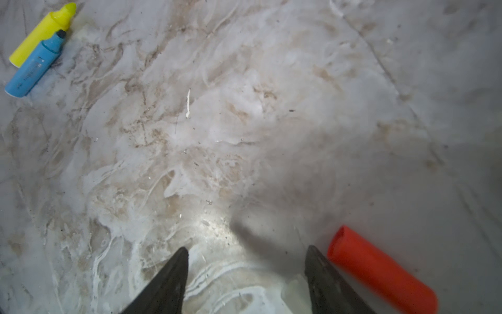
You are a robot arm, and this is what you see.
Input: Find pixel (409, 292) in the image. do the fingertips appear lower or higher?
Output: Higher.
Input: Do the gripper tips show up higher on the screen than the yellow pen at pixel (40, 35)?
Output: No.
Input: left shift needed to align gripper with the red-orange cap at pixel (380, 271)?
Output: No.
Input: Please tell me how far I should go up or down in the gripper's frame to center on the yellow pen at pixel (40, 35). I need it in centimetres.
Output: 11.0 centimetres up.
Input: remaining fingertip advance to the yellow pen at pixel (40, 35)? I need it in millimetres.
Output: 149 millimetres.
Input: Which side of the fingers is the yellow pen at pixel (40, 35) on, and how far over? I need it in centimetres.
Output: 21.4 centimetres left.
